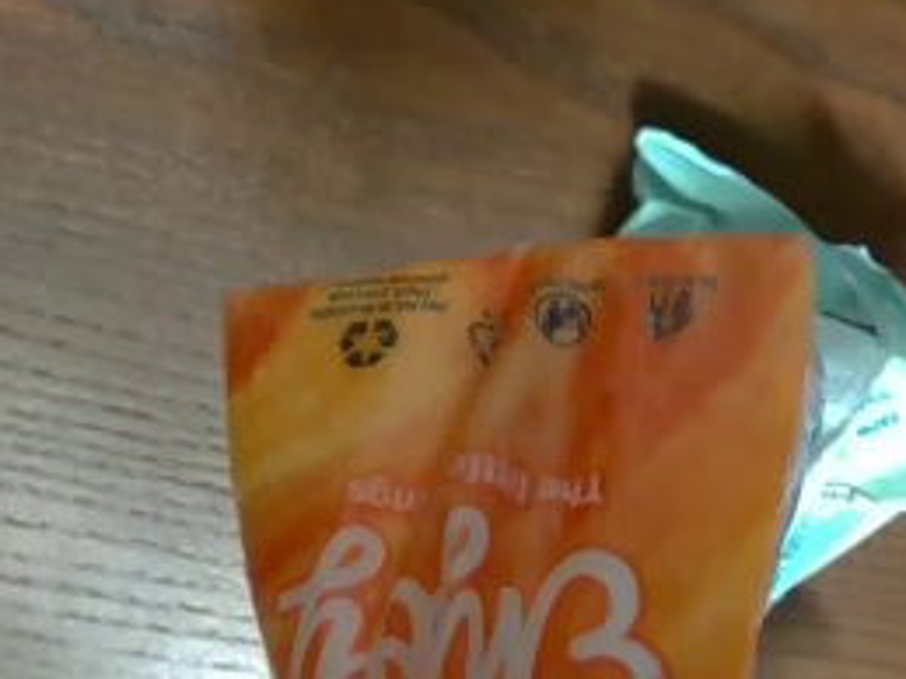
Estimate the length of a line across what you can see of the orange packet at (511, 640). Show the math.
Actual size ≈ 3.2 cm
Opposite edges: (264, 640), (753, 640)
Size in pixels = 753 − 264 = 489 px
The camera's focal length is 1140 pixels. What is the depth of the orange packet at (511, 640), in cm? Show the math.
Distance from the camera = focal length × actual size ÷ size in pixels = 1140 × 3.2 ÷ 489 = 7.5 cm
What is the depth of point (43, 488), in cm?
18.1
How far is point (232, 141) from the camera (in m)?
0.17
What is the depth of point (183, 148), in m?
0.17
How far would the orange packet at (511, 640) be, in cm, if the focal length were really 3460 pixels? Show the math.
Distance from the camera = focal length × actual size ÷ size in pixels = 3460 × 3.2 ÷ 489 = 22.6 cm
